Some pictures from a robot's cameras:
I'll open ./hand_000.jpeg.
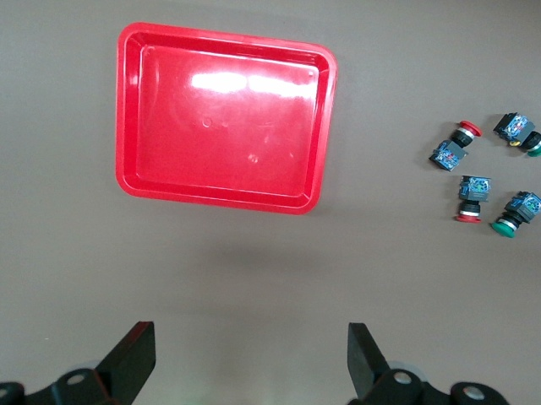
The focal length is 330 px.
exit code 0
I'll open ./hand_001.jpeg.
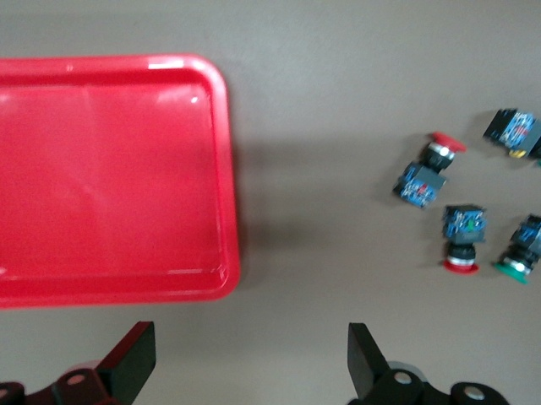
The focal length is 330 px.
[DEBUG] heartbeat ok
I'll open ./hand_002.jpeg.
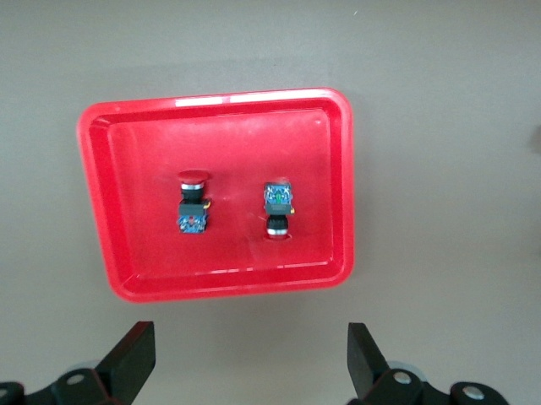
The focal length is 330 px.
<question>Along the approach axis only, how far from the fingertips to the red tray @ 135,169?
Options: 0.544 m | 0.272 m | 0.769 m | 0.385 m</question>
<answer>0.272 m</answer>
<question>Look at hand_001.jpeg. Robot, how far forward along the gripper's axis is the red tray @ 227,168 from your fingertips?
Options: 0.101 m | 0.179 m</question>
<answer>0.179 m</answer>
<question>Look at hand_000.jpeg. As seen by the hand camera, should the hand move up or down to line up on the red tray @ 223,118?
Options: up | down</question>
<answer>up</answer>
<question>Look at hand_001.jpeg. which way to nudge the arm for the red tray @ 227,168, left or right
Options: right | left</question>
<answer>left</answer>
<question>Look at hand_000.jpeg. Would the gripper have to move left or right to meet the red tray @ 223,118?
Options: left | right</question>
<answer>left</answer>
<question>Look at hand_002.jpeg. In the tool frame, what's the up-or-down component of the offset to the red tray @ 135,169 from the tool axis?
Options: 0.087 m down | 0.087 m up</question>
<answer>0.087 m up</answer>
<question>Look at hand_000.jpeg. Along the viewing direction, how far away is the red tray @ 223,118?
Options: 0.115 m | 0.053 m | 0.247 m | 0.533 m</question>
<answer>0.533 m</answer>
